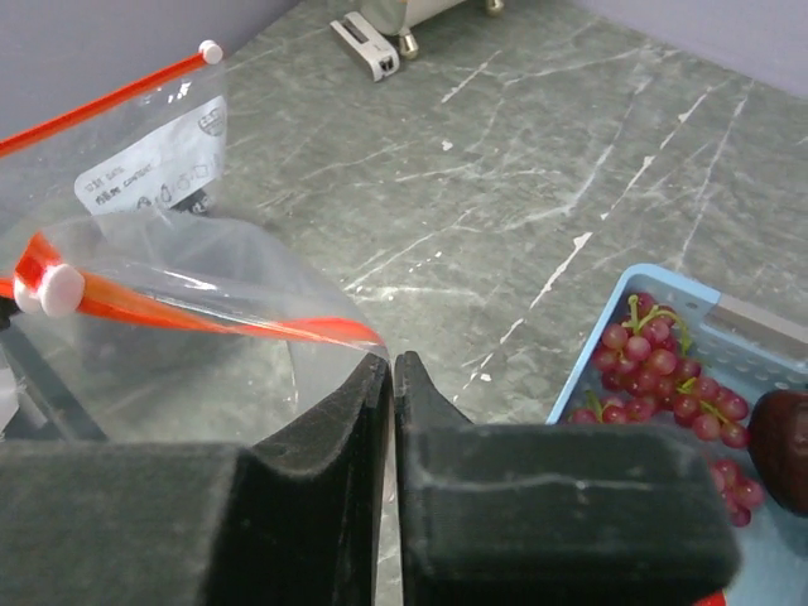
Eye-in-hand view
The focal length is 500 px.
| the tray near (753, 350) lateral side relative to the gripper | right |
| gripper advance needed to reach the tray near (753, 350) (mm) | 119 |
| forward gap from fingertips along the approach axis to the food near (778, 423) (mm) | 64 |
| sideways move to the food near (778, 423) (mm; positive means left) | -248 |
